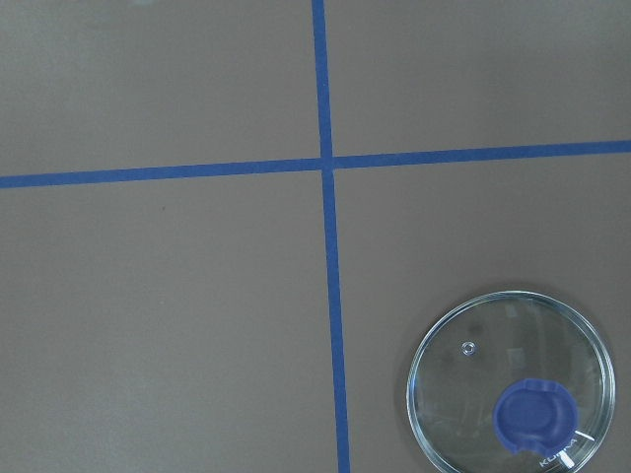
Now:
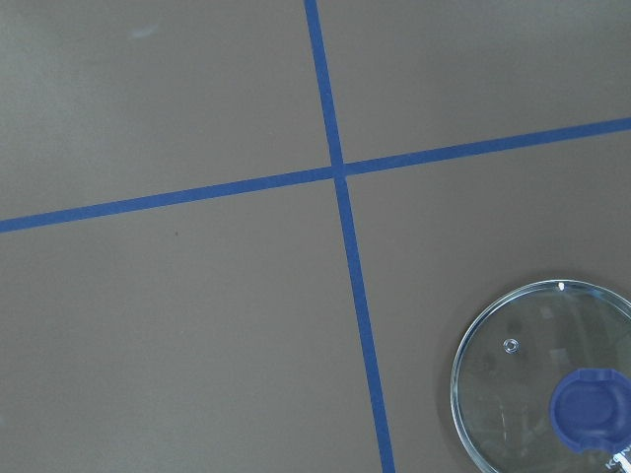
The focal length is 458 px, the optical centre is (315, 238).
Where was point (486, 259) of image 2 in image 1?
[458, 264]
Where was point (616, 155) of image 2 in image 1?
[597, 177]
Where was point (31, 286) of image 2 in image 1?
[18, 243]
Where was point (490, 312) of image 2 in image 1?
[454, 315]
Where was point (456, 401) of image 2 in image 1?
[412, 394]
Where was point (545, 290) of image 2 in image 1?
[509, 299]
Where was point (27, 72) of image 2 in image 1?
[25, 29]
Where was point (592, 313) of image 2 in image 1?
[549, 326]
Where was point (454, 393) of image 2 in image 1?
[410, 386]
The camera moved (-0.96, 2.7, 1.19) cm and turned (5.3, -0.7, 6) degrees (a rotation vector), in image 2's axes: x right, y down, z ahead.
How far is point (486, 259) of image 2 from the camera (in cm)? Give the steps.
Same point in image 1: (458, 264)
Lens distortion: small
Without the rotation = (458, 264) rotated by (-5.3, 0.7, -6) degrees = (470, 291)
Disparity in y = 291 − 259 = 32 px
Pixels from centre = 291 − 238 = 53 px
Depth = (focal length × move down − pixels from centre × move ahead) / disparity = (458 × 2.7 − 53 × 1.19) / 32 = (1236.6 − 63.07) / 32 = 1173.53 / 32 = 36.7 cm
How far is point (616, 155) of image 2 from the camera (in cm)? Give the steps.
Same point in image 1: (597, 177)
Lens distortion: small
Without the rotation = (597, 177) rotated by (-5.3, 0.7, -6) degrees = (596, 190)
Disparity in y = 190 − 155 = 35 px
Pixels from centre = 190 − 238 = -48 px
Depth = (focal length × move down − pixels from centre × move ahead) / disparity = (458 × 2.7 − (-48) × 1.19) / 35 = (1236.6 − (-57.12)) / 35 = 1293.72 / 35 = 37.0 cm
